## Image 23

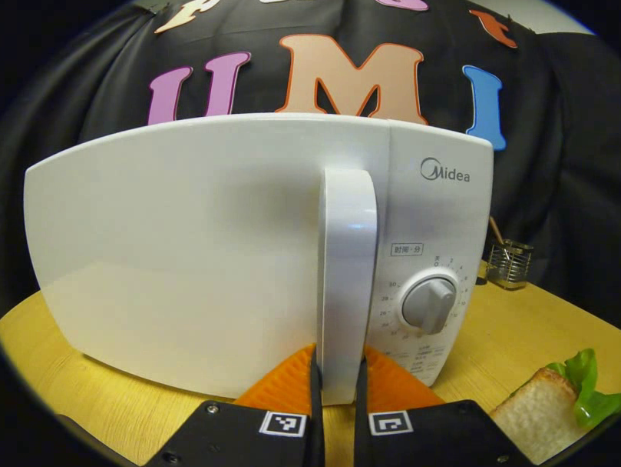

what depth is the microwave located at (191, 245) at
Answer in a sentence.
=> From where the picture was taken, the microwave located at (191, 245) is about 0.119 m away.
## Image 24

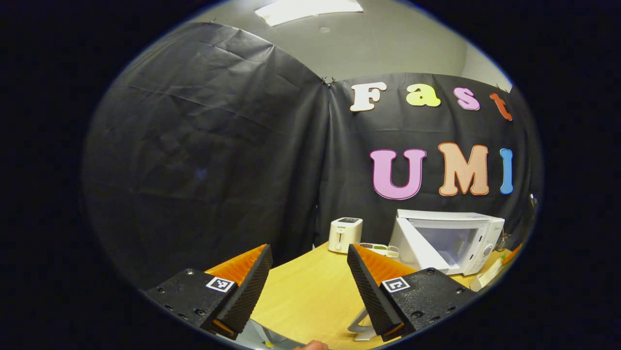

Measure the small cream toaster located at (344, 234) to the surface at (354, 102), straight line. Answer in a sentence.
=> The 3D distance between the small cream toaster located at (344, 234) and the surface at (354, 102) comes to 0.979 m.
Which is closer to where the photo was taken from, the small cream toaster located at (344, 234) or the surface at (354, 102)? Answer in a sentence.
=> Comparing the small cream toaster located at (344, 234) and the surface at (354, 102), the smaller distance from the camera belongs to the small cream toaster located at (344, 234).
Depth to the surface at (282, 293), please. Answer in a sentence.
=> The surface at (282, 293) lies at roughly 0.296 m from the camera.
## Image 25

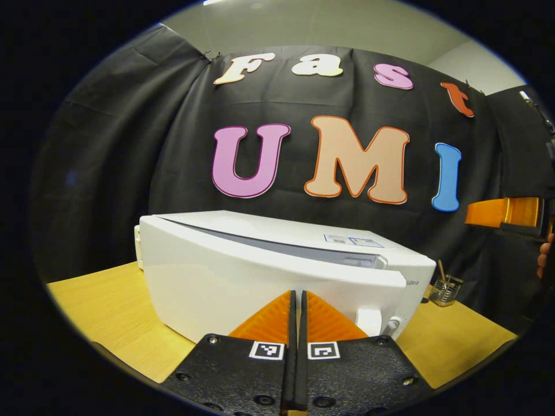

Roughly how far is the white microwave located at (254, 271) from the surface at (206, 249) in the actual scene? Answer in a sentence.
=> The white microwave located at (254, 271) and the surface at (206, 249) are 0.051 m apart.
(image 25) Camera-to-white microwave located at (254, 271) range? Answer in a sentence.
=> The white microwave located at (254, 271) sits 0.146 m from the camera.
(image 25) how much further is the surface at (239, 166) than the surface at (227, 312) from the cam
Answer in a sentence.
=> The difference in camera distance, the surface at (239, 166) minus the surface at (227, 312), is 0.476 m.
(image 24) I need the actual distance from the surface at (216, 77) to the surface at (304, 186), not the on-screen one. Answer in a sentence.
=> A string stretched from the surface at (216, 77) to the surface at (304, 186) would measure 0.763 m.
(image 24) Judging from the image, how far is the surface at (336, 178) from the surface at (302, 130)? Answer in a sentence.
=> The surface at (336, 178) and the surface at (302, 130) are 0.378 m apart.
